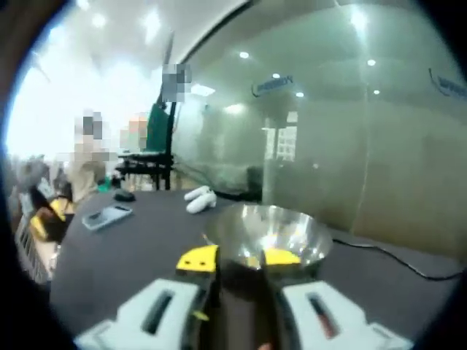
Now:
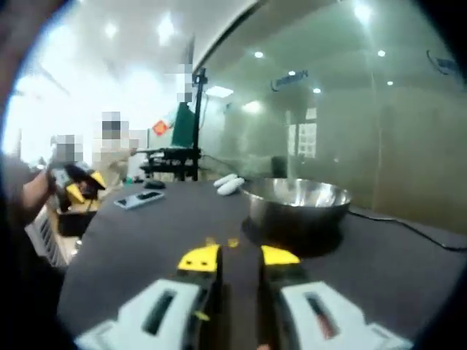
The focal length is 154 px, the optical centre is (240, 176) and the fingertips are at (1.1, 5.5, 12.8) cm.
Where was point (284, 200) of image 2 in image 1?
[253, 235]
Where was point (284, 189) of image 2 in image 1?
[255, 220]
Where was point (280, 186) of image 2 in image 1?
[252, 215]
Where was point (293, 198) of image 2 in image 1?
[265, 231]
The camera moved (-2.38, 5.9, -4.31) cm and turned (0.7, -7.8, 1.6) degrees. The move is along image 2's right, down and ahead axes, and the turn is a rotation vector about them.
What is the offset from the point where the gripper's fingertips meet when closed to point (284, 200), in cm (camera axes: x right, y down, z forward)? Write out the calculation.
In image 1: (253, 235)
Lens distortion: small
Corrected for the turn = (253, 235) rotated by (-0.7, 7.8, -1.6) degrees = (276, 238)
Parallax in y = 238 - 200 = 38 px
Pixels from centre = 238 - 176 = 62 px
Depth = (focal length × move down - pixels from centre × move ahead) / parallax = (154 × 5.9 - 62 × (-4.31)) / 38 = (908.6 - (-267.22)) / 38 = 1175.82 / 38 = 30.9 cm
Right of the camera ≈ 9.1 cm
Down from the camera ≈ 5.2 cm
From the fingertips = (right, down, depth) - fingertips = (9.1, 5.2, 30.9) - (1.1, 5.5, 12.8) = (8.0, -0.3, 18.1) cm
Would the fingertips close on that exact spot? no
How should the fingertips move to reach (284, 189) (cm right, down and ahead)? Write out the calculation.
In image 1: (255, 220)
Lens distortion: small
Corrected for the turn = (255, 220) rotated by (-0.7, 7.8, -1.6) degrees = (278, 222)
Parallax in y = 222 - 189 = 33 px
Pixels from centre = 222 - 176 = 46 px
Depth = (focal length × move down - pixels from centre × move ahead) / parallax = (154 × 5.9 - 46 × (-4.31)) / 33 = (908.6 - (-198.26)) / 33 = 1106.86 / 33 = 33.5 cm
Right of the camera ≈ 10.0 cm
Down from the camera ≈ 2.9 cm
From the fingertips = (right, down, depth) - fingertips = (10.0, 2.9, 33.5) - (1.1, 5.5, 12.8) = (8.9, -2.6, 20.7) cm
Would the fingertips close on that exact spot? no
